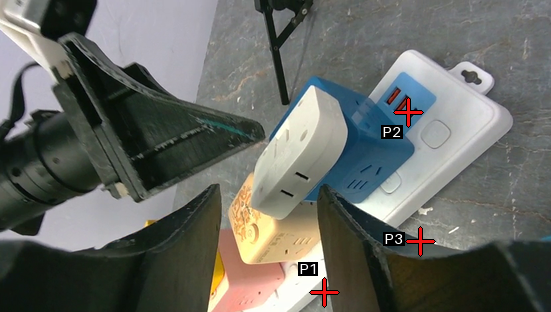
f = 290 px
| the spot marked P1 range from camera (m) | 0.268 |
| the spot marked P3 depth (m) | 0.079 |
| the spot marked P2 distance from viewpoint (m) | 0.190 |
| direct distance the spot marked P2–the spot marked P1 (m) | 0.180 |
